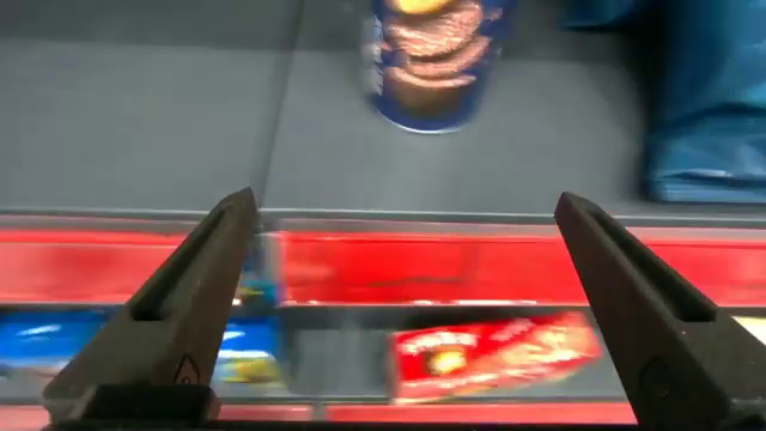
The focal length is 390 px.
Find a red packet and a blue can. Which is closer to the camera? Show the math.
Red packet: at (496, 354), depth ≈ 45.0 cm
Blue can: at (438, 54), depth ≈ 18.8 cm
Compare the depths: 18.8 < 45.0
Closer: blue can
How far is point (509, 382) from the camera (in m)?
0.494
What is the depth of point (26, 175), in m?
0.186
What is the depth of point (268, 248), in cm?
18.1
